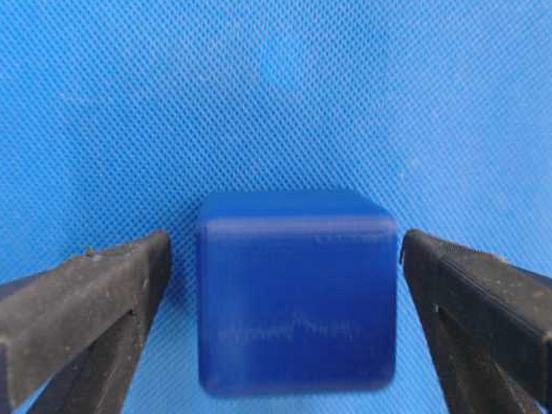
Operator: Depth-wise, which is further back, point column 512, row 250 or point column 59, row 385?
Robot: point column 512, row 250
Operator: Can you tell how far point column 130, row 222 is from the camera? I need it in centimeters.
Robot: about 17.7 centimeters
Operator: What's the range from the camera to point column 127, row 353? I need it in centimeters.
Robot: about 14.2 centimeters
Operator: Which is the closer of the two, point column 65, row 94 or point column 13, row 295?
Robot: point column 13, row 295
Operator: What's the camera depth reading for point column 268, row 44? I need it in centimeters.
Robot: about 17.3 centimeters
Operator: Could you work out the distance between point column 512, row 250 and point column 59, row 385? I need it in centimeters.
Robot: about 12.3 centimeters
